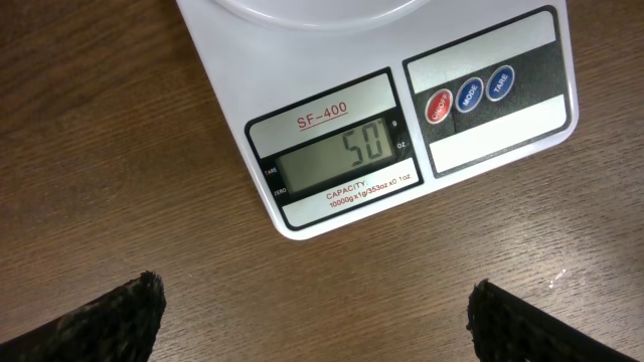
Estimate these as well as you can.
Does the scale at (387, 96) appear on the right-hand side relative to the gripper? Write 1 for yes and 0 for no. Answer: 1
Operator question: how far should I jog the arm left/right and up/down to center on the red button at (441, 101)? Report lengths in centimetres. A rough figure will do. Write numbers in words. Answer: Five centimetres to the right, then four centimetres up
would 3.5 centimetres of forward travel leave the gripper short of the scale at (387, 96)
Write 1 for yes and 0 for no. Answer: 1
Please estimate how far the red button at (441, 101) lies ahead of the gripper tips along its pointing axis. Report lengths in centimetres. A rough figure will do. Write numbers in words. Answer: Eight centimetres
